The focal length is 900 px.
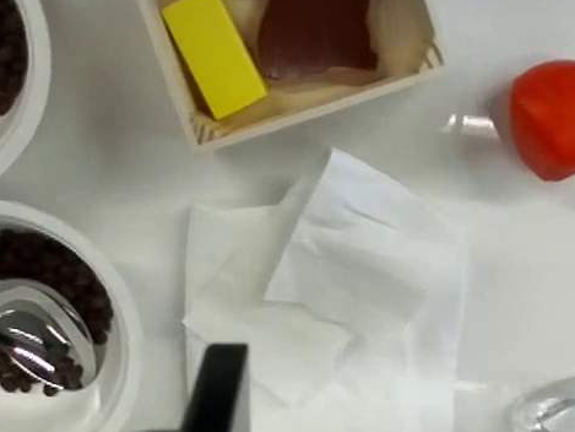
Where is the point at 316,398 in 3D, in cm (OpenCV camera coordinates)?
(1.7, 10.4, 50.6)

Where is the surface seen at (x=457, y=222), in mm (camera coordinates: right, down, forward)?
(95, 4, 500)

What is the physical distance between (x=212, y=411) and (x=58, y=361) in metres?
0.389

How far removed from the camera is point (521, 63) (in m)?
0.485

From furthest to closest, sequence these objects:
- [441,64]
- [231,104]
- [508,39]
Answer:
1. [508,39]
2. [231,104]
3. [441,64]

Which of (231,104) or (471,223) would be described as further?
(471,223)

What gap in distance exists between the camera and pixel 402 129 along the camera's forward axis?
1.612 ft

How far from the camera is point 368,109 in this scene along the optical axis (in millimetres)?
490

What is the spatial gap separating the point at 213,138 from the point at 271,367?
0.140 m

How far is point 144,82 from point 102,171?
53mm

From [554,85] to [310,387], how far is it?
0.209 m

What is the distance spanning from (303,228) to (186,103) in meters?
0.085

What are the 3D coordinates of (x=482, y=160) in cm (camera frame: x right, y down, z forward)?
(10.7, -3.0, 49.4)

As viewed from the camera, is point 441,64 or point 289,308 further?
point 289,308

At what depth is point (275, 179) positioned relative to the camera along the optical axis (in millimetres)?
497

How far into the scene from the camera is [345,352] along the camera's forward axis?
499 mm

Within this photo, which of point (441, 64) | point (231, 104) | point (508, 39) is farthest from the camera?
point (508, 39)

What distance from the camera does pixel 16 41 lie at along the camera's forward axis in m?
0.468

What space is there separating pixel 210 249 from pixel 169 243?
2.8 centimetres

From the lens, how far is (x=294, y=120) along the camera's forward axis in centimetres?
43.1

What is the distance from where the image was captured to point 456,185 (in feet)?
1.629

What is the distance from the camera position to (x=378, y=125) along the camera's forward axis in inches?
19.34
